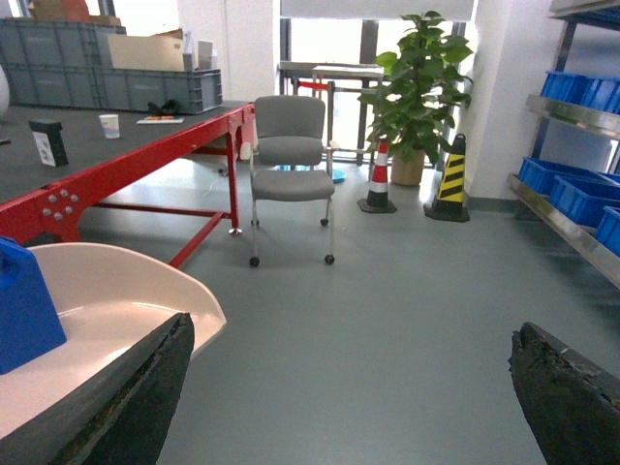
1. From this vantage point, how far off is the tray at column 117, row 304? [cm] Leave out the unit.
33.2
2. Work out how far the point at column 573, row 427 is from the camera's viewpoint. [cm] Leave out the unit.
7.7
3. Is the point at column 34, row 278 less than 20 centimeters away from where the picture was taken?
no
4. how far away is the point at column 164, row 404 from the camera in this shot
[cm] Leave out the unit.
8.4
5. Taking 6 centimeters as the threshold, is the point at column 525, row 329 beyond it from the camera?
yes
